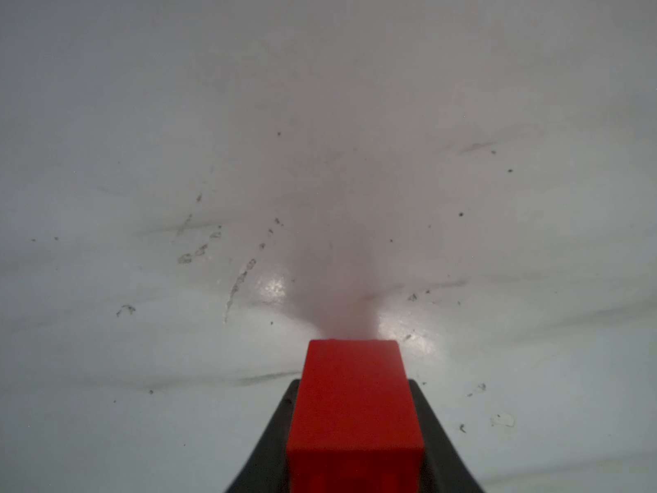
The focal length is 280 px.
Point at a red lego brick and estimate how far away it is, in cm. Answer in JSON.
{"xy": [355, 447], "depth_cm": 6.5}
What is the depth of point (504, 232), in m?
0.11
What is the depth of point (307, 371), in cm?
8.3
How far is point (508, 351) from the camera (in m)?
0.13
